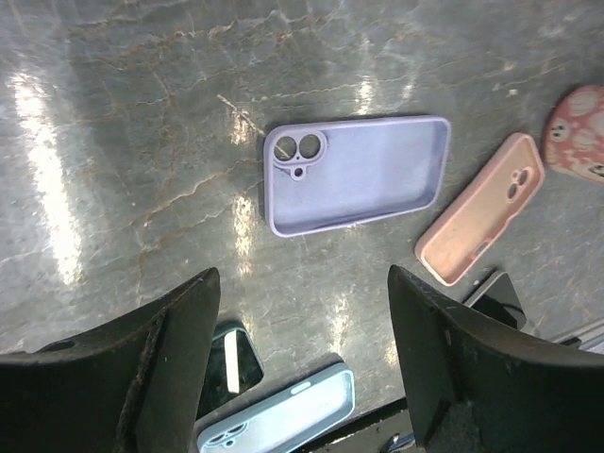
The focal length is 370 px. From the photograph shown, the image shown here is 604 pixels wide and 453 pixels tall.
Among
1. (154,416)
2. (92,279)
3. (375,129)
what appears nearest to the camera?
(154,416)

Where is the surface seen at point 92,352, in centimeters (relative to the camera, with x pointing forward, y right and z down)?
(6.7, -3.9, 2.3)

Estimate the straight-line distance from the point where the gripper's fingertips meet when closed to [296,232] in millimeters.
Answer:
119

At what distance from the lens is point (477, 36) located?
276 millimetres

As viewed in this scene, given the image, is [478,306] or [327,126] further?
[478,306]

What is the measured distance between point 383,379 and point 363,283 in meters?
0.15

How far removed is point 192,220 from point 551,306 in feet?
1.76

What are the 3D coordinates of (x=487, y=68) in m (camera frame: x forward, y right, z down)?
(0.294, 0.144, -0.128)

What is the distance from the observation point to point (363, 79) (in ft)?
0.81

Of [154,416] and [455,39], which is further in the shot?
[455,39]

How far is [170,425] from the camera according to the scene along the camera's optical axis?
0.10 metres

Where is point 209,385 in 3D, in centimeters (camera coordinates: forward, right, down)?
(28.6, -7.6, 12.2)

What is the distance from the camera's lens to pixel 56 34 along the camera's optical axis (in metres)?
0.17

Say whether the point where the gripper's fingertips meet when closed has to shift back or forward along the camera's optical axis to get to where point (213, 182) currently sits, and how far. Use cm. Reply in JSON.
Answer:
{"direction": "forward", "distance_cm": 8.1}

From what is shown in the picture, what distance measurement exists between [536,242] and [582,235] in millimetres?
104

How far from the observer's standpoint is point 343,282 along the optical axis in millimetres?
318

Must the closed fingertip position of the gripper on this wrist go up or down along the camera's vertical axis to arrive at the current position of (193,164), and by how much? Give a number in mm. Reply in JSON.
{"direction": "up", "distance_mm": 57}

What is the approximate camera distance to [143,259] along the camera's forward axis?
0.753 ft

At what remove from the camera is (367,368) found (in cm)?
38.6

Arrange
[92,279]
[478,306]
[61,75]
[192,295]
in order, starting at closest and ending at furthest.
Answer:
1. [192,295]
2. [61,75]
3. [92,279]
4. [478,306]

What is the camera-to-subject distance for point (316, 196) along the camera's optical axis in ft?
0.88

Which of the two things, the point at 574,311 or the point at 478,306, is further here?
the point at 574,311

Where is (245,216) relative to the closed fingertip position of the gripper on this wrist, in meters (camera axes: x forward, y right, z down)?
(0.101, -0.040, -0.027)

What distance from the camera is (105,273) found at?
8.74 inches

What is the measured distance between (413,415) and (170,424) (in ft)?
0.23

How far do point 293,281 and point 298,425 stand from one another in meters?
0.17
